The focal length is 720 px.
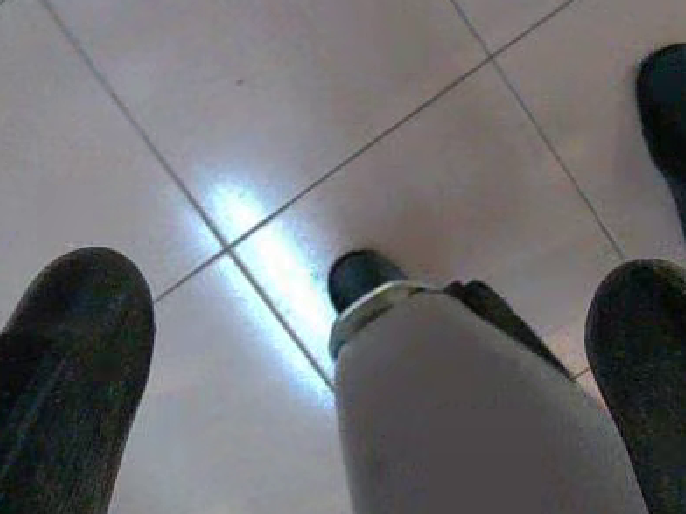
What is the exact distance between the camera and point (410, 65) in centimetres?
62.3

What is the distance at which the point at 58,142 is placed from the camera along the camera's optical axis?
24.42 inches

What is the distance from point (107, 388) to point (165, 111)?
57.1 cm

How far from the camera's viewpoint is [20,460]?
0.197ft

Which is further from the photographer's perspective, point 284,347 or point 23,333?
point 284,347

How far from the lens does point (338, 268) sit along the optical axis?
644 millimetres

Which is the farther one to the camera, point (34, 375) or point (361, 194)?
point (361, 194)

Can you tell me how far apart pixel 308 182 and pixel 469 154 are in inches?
5.76

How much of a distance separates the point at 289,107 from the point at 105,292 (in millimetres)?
552

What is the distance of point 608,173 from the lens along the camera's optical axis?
2.110 feet

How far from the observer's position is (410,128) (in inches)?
24.83

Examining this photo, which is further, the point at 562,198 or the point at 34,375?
the point at 562,198

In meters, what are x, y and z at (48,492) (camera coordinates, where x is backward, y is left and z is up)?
(-0.065, 0.028, -0.022)

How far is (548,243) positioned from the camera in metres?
0.651

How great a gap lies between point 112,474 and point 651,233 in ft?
2.121

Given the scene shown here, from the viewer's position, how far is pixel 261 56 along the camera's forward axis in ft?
2.021

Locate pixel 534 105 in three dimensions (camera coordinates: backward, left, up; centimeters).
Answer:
(-63.2, -17.0, 13.4)

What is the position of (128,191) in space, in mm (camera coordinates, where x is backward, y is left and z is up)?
(-630, 194, 58)

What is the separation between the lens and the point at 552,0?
24.36 inches

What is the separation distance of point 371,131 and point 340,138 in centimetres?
2.9

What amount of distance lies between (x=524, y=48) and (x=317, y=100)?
0.187m
